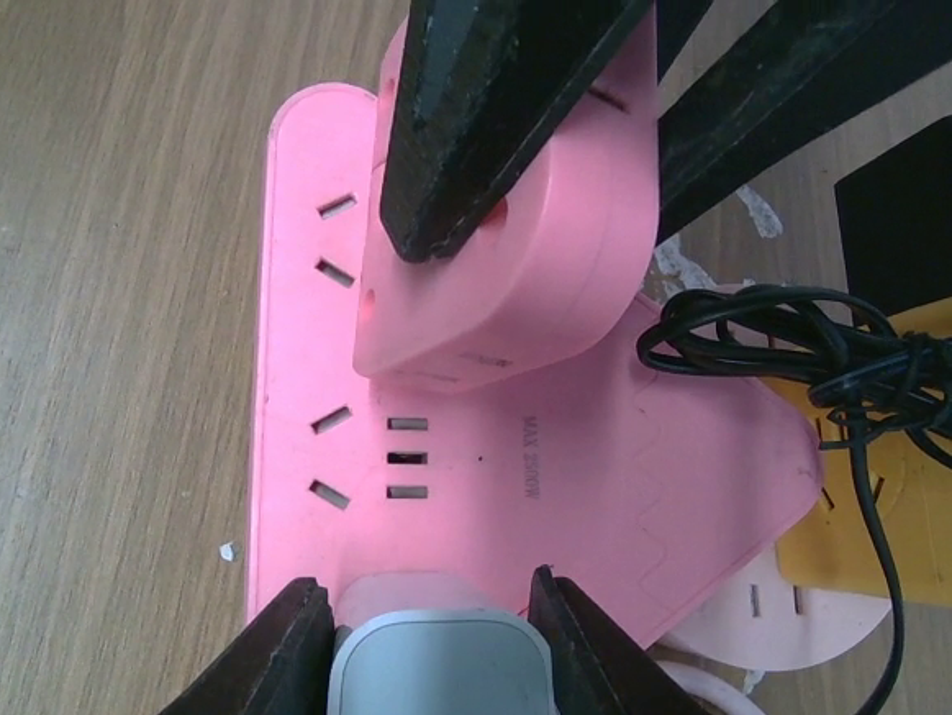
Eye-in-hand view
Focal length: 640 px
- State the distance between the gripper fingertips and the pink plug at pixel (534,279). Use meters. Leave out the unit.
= 0.054
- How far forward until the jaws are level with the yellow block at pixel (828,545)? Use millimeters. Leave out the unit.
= 42
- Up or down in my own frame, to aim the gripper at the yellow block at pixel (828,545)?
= down
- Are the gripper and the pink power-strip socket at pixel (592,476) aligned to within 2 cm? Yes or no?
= no
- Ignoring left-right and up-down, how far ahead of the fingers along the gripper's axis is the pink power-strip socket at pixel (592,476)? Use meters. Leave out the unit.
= 0.032
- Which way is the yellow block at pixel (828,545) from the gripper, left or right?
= right
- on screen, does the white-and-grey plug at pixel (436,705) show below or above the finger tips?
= below
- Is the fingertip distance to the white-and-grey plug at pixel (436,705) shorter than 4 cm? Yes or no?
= yes
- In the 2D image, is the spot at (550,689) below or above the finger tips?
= below
